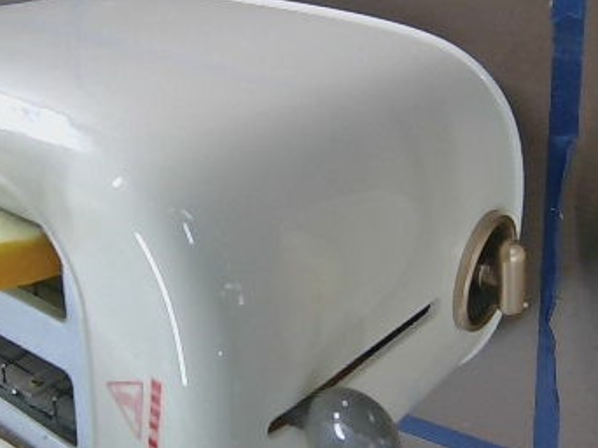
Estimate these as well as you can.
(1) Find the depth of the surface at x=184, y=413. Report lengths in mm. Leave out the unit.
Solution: 184
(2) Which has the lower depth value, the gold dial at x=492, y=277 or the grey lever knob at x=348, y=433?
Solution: grey lever knob
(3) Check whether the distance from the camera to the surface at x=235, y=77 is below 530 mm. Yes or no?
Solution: yes
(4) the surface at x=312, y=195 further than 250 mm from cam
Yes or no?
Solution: no
